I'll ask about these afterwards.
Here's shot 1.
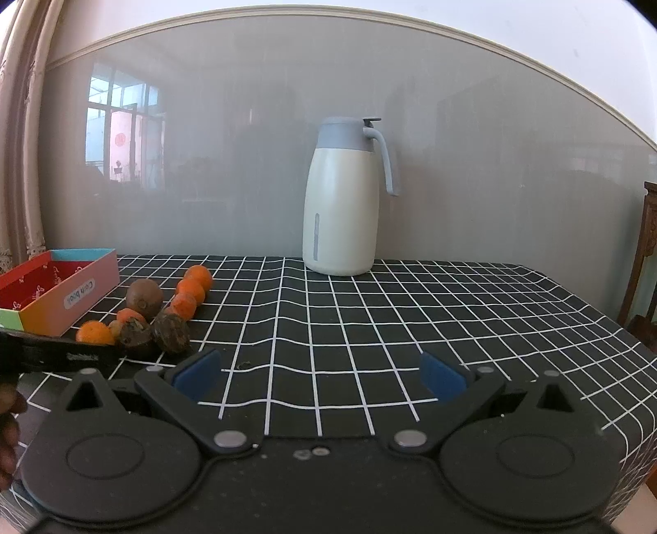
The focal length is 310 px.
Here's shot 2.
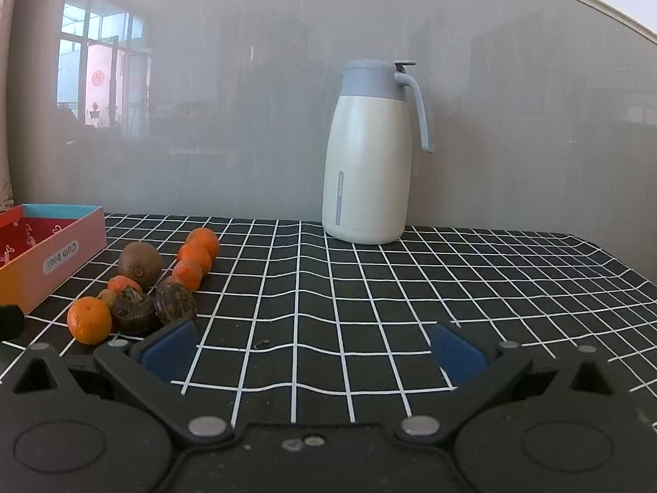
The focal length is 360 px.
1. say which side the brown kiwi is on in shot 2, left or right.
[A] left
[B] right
A
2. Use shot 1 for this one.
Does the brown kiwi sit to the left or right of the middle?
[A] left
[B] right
A
